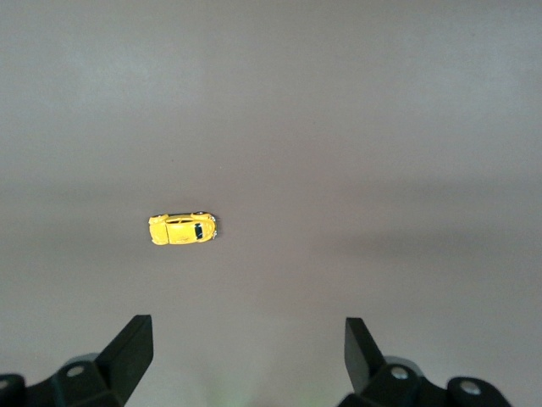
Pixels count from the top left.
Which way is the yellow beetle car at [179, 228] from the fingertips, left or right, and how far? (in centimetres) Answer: Relative to the jaws, the side-to-side position of the yellow beetle car at [179, 228] is 12.8cm to the left.
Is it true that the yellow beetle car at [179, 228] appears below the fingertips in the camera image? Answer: No.
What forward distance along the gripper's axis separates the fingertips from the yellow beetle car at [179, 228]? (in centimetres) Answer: In the pointing direction, the distance still to close between the jaws and the yellow beetle car at [179, 228] is 33.9cm.
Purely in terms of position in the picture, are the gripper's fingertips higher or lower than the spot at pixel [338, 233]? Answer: In the picture, the gripper's fingertips appear lower than the spot at pixel [338, 233].
